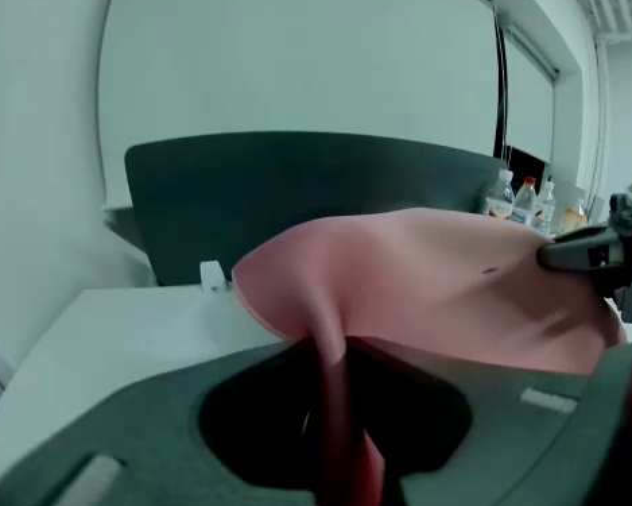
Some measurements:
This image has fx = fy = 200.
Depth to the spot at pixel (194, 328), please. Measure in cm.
~27.2 cm

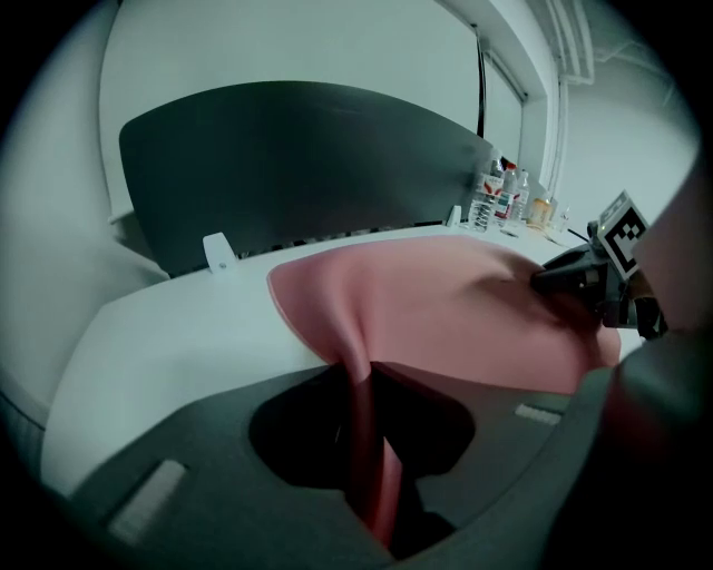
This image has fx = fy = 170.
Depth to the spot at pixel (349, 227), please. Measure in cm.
~31.0 cm

